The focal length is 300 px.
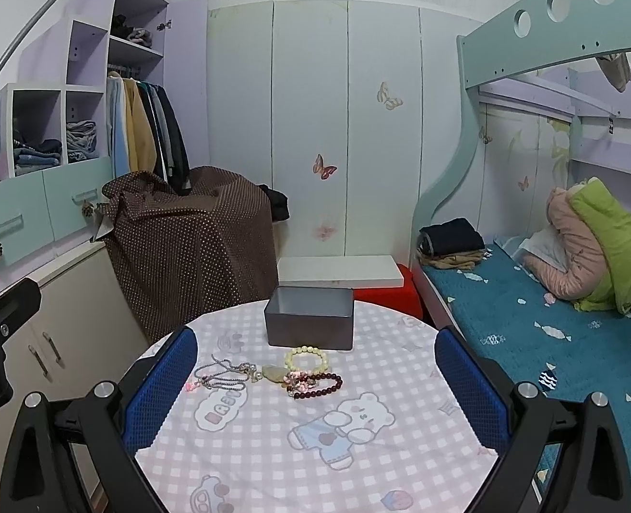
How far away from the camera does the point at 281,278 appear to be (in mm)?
1444

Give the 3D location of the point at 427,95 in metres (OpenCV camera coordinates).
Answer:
(0.596, -0.846, 1.326)

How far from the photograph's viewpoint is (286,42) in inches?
49.37

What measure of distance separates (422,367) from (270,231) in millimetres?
956

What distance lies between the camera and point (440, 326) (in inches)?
45.39

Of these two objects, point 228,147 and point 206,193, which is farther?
point 228,147

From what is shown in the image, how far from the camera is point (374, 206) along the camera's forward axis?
1576 millimetres

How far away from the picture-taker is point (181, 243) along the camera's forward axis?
2.835 feet

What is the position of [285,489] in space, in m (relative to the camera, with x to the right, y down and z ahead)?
(-0.032, 0.252, 0.246)

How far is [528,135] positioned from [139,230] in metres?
2.035

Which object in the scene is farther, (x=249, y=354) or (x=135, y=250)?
(x=135, y=250)

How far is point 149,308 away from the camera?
3.298 feet

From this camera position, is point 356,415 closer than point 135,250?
Yes

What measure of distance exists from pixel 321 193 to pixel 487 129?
1033mm

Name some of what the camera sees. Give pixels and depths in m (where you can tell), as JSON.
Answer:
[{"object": "silver chain necklace", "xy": [224, 373]}, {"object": "open grey metal box", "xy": [309, 324], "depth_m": 0.462}, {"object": "pink checked cloth", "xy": [315, 484], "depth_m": 0.252}, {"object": "pale yellow bead bracelet", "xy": [307, 357]}, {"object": "teal mattress", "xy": [555, 331], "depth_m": 0.816}, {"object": "dark red bead bracelet", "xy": [315, 386]}]

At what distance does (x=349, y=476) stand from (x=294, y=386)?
6.49 inches

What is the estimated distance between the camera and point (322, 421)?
13.35 inches

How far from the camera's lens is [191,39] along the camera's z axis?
117.3 cm
